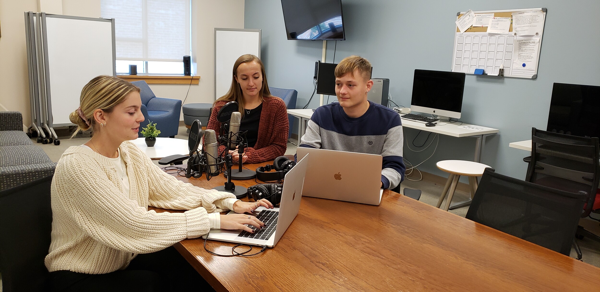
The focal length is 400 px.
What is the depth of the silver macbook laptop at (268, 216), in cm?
125.2
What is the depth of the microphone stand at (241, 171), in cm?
183.4
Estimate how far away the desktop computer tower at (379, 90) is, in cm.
418.0
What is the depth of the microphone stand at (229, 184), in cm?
161.9
